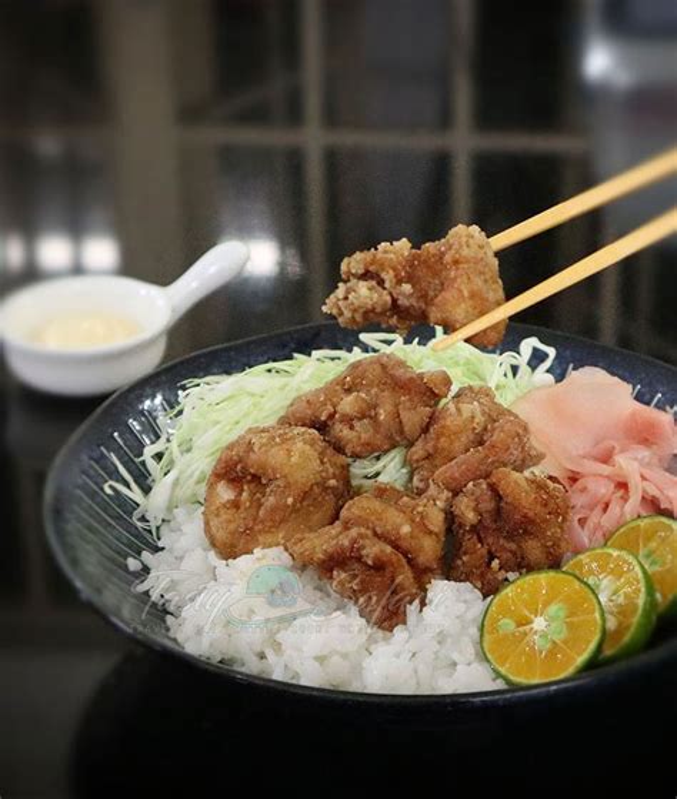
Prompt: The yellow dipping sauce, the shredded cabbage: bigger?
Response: shredded cabbage

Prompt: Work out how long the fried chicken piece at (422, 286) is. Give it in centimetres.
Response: 5.0

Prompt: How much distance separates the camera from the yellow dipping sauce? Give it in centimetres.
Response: 66.5

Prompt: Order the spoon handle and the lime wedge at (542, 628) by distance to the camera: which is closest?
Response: lime wedge

